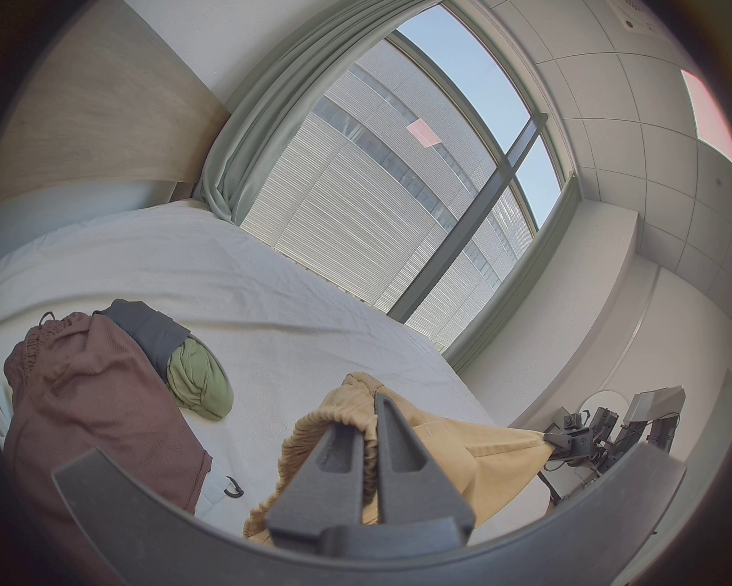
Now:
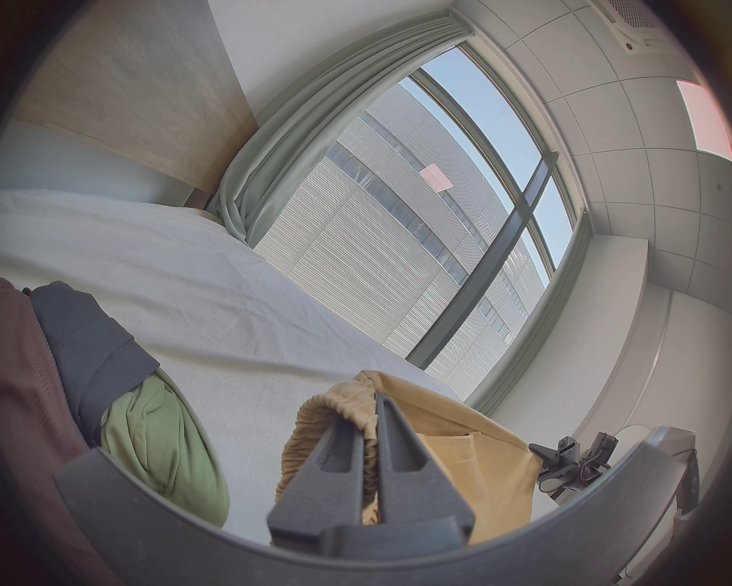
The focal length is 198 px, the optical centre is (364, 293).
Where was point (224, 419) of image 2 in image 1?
[230, 358]
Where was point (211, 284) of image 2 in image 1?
[209, 271]
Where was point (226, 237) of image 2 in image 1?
[214, 222]
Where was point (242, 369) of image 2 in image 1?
[239, 328]
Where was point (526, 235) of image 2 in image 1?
[510, 194]
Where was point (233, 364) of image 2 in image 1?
[233, 326]
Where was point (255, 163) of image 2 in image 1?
[231, 150]
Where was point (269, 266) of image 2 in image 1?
[255, 241]
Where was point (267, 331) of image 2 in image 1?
[255, 300]
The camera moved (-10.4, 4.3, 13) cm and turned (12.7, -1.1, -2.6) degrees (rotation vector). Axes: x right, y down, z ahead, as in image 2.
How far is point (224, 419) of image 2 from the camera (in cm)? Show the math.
In image 1: (230, 358)
Lens distortion: too large to triangulate
Depth by eye ~ 16.9 cm
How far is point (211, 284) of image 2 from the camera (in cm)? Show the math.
In image 1: (209, 271)
Lens distortion: too large to triangulate
Depth by eye ~ 36.9 cm
